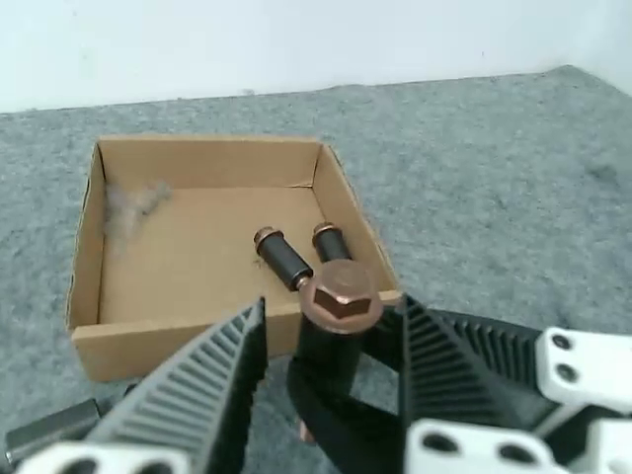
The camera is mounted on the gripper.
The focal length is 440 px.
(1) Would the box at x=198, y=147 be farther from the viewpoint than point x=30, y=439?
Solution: yes
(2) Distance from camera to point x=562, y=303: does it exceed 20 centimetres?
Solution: yes
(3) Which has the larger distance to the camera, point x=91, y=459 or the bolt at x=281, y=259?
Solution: the bolt at x=281, y=259
